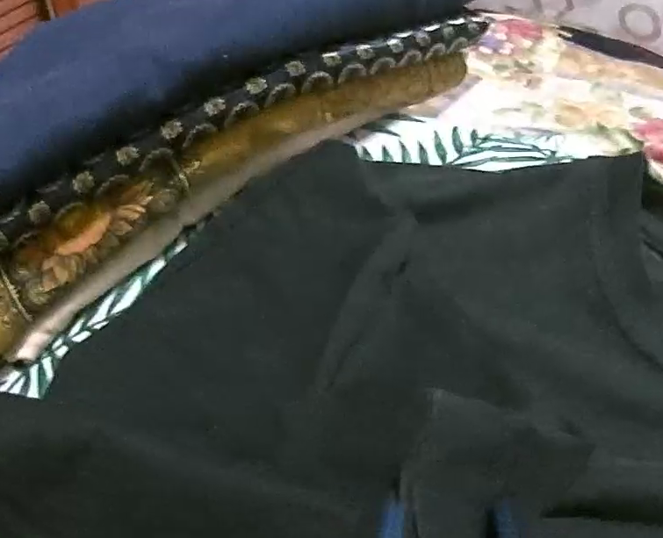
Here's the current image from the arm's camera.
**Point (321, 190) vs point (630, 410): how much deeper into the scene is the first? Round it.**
Roughly 9 centimetres farther from the camera.

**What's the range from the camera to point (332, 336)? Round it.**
I'd estimate 16 centimetres.

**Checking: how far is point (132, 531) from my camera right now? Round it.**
Roughly 12 centimetres.

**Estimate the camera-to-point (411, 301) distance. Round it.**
Somewhere near 17 centimetres.

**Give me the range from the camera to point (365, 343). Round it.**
Its depth is about 16 centimetres.

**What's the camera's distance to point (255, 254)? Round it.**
Looks like 19 centimetres.

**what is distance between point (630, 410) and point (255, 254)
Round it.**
I'd say 13 centimetres.

